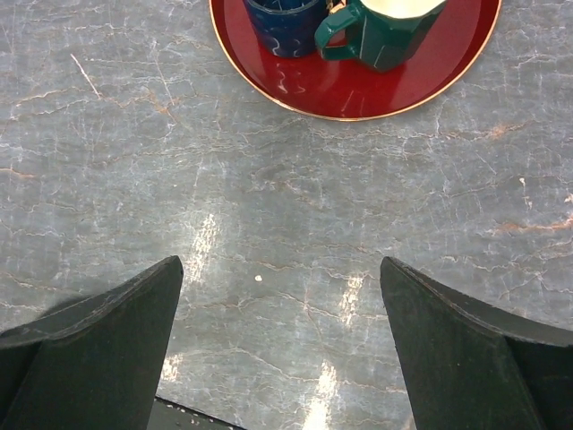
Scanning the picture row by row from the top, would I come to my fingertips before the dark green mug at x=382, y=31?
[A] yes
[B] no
[B] no
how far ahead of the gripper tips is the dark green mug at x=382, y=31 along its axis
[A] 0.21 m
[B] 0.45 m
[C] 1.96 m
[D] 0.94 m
[A] 0.21 m
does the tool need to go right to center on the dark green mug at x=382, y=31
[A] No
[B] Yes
[B] Yes
